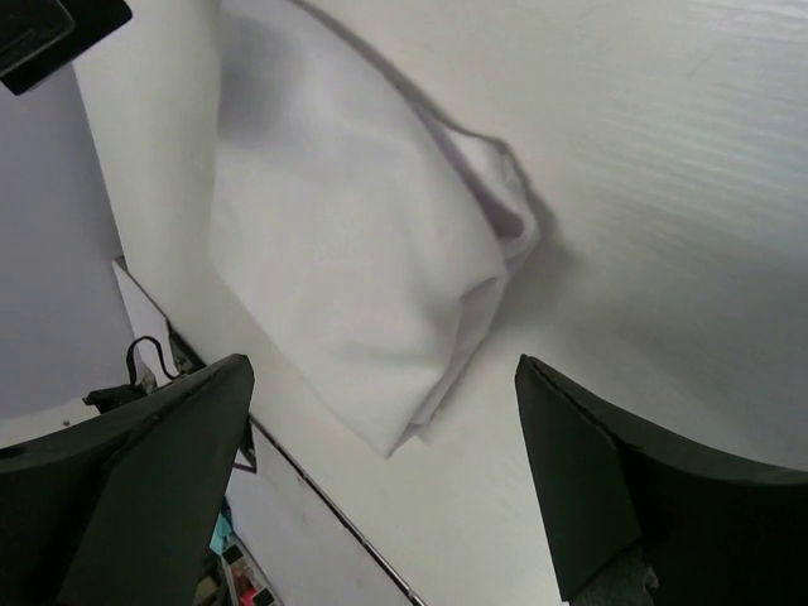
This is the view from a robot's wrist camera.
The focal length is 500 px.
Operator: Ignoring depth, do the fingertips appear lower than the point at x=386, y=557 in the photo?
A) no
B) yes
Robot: A) no
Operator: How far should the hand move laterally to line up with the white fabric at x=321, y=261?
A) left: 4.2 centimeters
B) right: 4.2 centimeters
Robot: A) left: 4.2 centimeters
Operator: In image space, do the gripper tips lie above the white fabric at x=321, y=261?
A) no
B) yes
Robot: A) no
